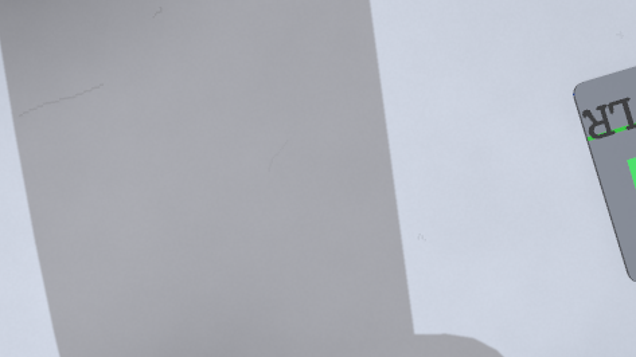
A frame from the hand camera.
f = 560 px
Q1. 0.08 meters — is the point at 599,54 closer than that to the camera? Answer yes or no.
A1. no

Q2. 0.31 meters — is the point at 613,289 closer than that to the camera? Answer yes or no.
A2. yes

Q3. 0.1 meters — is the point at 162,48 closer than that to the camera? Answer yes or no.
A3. no

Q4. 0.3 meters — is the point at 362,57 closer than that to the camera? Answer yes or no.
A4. yes

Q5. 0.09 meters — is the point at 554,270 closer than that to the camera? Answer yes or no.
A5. no

